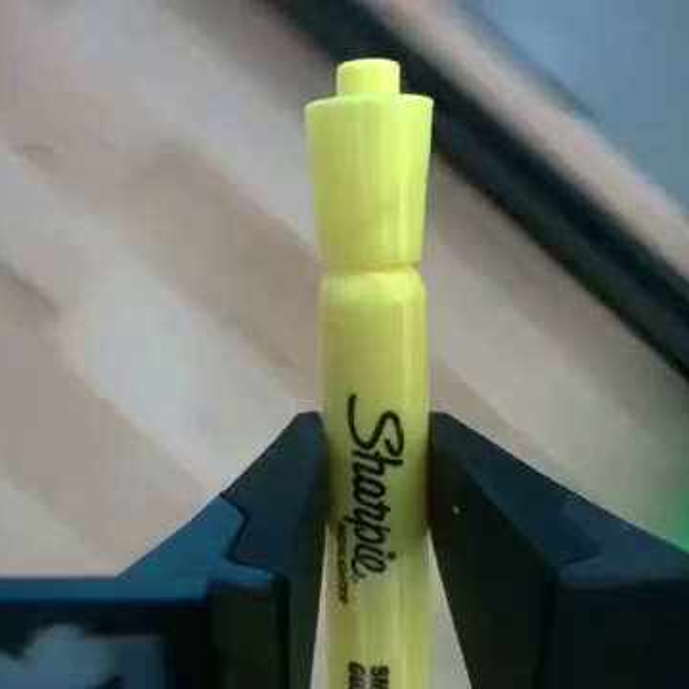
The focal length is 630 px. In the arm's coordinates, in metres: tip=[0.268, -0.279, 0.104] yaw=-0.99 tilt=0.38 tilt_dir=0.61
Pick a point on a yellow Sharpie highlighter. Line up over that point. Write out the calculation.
Yellow Sharpie highlighter: pixel (370, 288)
Going straight down, the gripper lands at: (384, 445)
Offset right in the picture ≈ -0.004 m
Offset up in the picture ≈ 0.025 m
Picture right, in the arm's axes = (cos(yaw), sin(yaw)) = (cos(-0.99), sin(-0.99)) = (0.549, -0.836)
Picture up, in the arm's axes = (-sin(yaw), cos(yaw)) = (0.836, 0.549)
Move = offset right · picture right + offset up · picture up = -0.004 · (0.549, -0.836) + 0.025 · (0.836, 0.549) = (0.019, 0.017) m
New position = tip + move = (0.268, -0.279) + (0.019, 0.017) = (0.287, -0.262) m
Distance to move = √(0.019² + 0.017²) = 0.025 m
Lined up before moving (within 0.02 m)? 0.025 ≥ 0.02, so no
